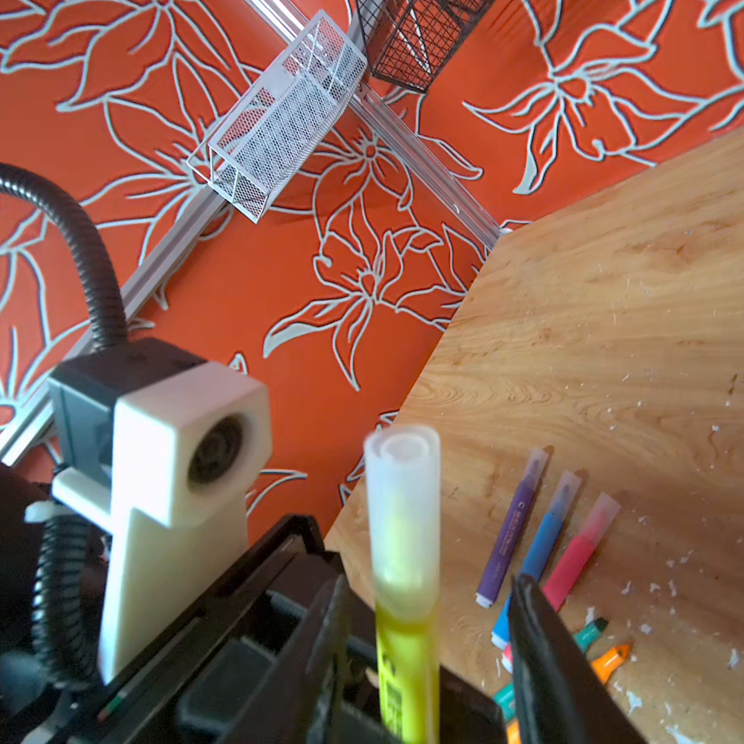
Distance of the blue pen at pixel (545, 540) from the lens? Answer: about 323 millimeters
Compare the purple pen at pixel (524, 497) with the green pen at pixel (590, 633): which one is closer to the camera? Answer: the green pen
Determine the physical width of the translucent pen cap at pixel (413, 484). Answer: about 15 millimeters
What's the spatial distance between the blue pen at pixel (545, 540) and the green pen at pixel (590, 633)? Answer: about 69 millimeters
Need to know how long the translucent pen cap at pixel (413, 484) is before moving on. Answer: about 39 millimeters
